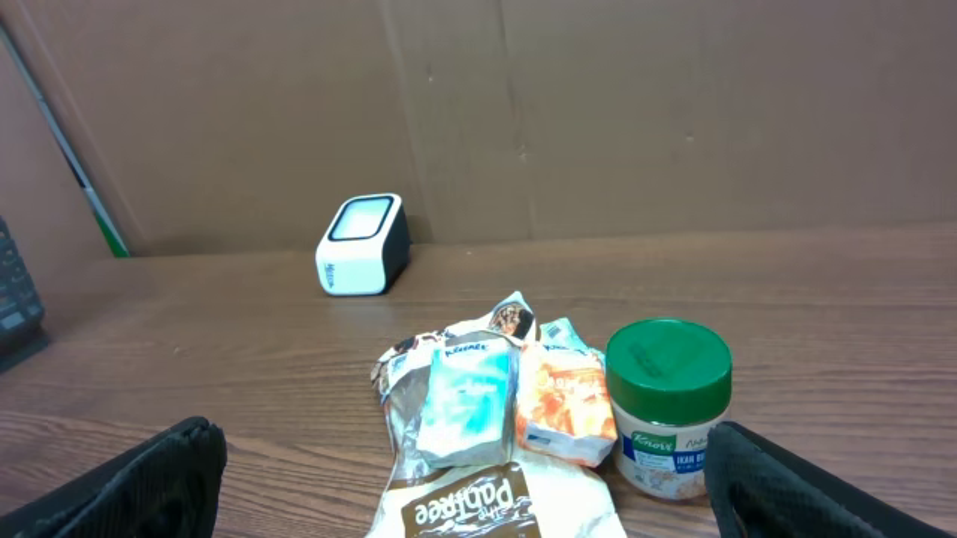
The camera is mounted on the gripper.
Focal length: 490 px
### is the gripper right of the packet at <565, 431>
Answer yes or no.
no

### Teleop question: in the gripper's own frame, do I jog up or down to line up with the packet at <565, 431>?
down

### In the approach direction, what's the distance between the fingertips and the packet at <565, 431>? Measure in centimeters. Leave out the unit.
12.2

